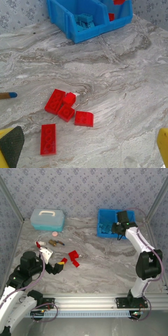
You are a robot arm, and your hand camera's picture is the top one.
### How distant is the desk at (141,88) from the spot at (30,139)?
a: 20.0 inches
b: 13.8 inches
b

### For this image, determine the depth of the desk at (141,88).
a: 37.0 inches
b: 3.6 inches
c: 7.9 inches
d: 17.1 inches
d

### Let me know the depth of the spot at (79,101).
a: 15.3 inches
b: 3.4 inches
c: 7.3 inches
a

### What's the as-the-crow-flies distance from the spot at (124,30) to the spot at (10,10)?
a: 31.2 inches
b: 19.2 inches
b

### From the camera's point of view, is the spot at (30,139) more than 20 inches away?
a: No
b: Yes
a

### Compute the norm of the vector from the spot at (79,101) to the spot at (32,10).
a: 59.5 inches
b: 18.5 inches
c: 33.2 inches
b

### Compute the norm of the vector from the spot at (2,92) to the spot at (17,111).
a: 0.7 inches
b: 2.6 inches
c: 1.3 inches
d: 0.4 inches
b

